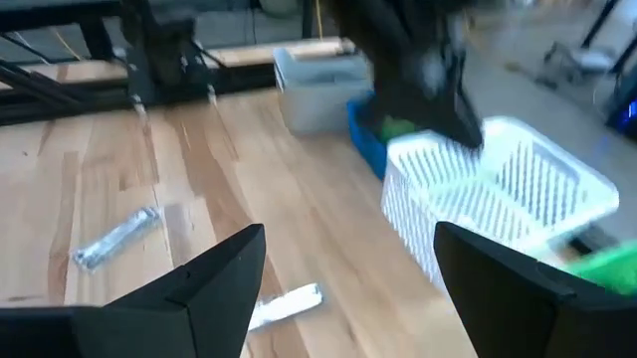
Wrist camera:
finger-to-white basket @ (516, 190) gap: 37.3 centimetres
